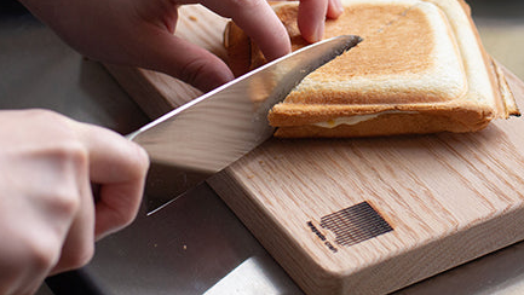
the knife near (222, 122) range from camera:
47 centimeters.
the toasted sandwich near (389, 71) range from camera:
51 centimeters.
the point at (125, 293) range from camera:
46 centimeters.
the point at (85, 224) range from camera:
37 centimeters.
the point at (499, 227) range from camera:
47 centimeters.
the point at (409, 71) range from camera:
50 centimeters.
